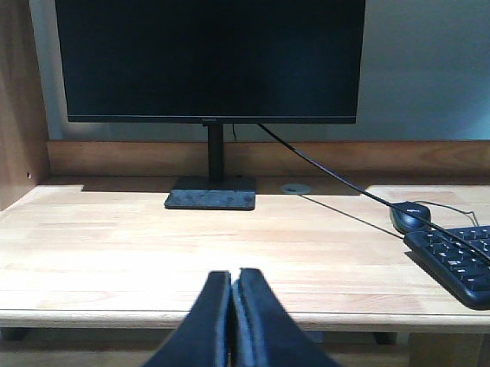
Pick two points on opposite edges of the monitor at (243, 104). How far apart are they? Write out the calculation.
True span: about 54.7 cm
Edges: (67, 104), (357, 104)
Span in the image = 357 - 67 = 290 px
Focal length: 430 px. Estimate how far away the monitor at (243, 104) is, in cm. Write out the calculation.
Depth = focal length * true span / span in the image = 430 * 54.7 / 290 = 81.1 cm
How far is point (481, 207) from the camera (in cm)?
81.7
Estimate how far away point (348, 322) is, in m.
0.50
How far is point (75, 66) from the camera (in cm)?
80.3
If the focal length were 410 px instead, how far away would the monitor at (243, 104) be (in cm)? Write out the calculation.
Depth = focal length * true span / span in the image = 410 * 54.7 / 290 = 77.3 cm
